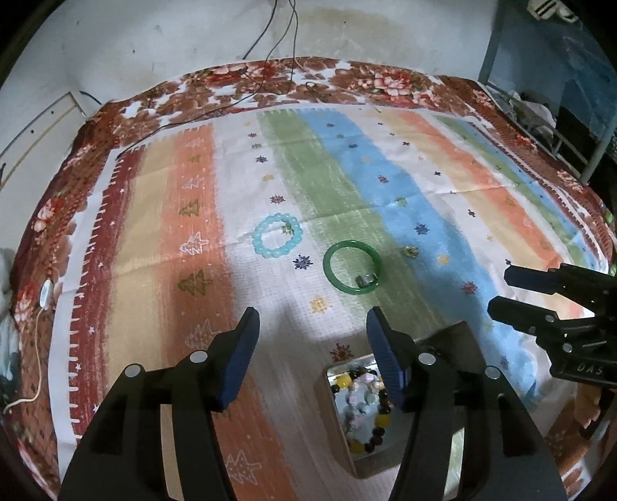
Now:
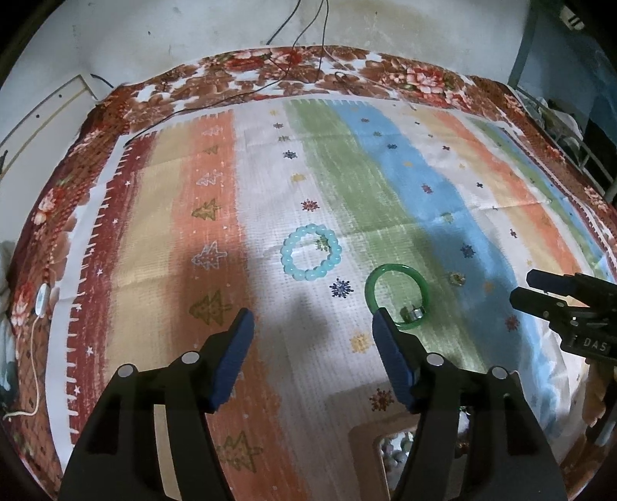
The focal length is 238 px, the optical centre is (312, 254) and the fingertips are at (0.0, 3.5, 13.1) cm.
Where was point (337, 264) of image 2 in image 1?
[298, 243]
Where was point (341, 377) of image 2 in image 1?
[303, 334]
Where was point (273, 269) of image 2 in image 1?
[246, 250]
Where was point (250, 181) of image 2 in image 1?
[227, 182]
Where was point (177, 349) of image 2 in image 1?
[168, 318]
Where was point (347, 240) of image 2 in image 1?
[308, 224]
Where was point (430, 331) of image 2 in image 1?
[385, 296]
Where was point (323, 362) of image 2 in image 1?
[287, 321]
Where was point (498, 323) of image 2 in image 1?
[455, 288]
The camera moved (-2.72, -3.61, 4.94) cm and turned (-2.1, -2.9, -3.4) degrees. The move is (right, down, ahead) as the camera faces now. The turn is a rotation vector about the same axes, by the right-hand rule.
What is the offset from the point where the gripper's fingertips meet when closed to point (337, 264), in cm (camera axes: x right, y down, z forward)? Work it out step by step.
Same point in image 1: (298, 243)
Lens distortion: small
With the camera's turn undone = (298, 243) rotated by (2.1, 2.9, 3.4) degrees = (311, 234)
Disparity in y = 234 − 264 = -30 px
Pixels from centre = 234 − 254 = -20 px
Depth = (focal length × move down − pixels from centre × move ahead) ÷ disparity = (238 × (-3.61) − (-20) × 4.94) ÷ (-30) = (-859.18 − (-98.8)) ÷ (-30) = -760.38 ÷ (-30) = 25.3 cm
Right of the camera = (x − centre x) × depth ÷ focal length = (337 − 312) × 25.3 ÷ 238 = 2.7 cm
Down from the camera = (y − centre y) × depth ÷ focal length = (264 − 254) × 25.3 ÷ 238 = 1.1 cm
Offset = (right, down, depth) − fingertips = (2.7, 1.1, 25.3) − (0.0, 3.5, 13.1) = (2.7, -2.4, 12.2) cm
Between the fingers? no
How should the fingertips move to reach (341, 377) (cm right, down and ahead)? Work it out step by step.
Same point in image 1: (303, 334)
Lens distortion: too large to triangulate
Depth ≈ 18.9 cm
Right of the camera ≈ 2.5 cm
Down from the camera ≈ 10.9 cm
Offset = (right, down, depth) − fingertips = (2.5, 10.9, 18.9) − (0.0, 3.5, 13.1) = (2.5, 7.4, 5.8) cm
Between the fingers? no
